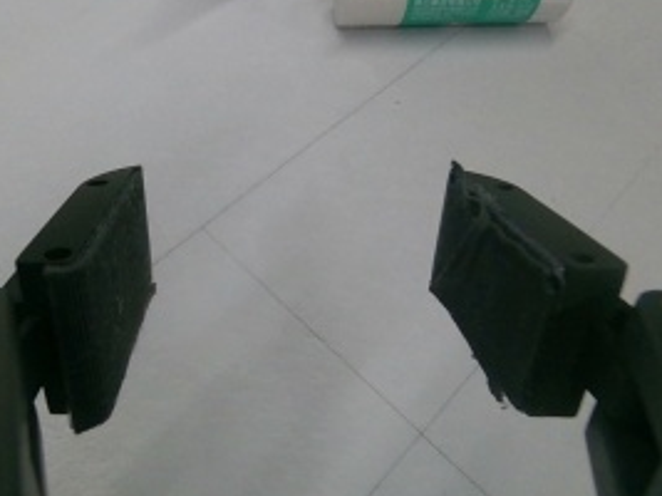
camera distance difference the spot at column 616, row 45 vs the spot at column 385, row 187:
6 cm
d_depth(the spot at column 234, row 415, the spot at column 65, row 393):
7 cm
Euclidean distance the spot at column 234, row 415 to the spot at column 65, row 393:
7 cm
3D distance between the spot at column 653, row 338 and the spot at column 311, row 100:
16 cm
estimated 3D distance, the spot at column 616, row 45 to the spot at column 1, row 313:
27 cm
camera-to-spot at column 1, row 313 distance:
7 cm
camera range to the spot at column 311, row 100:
21 cm
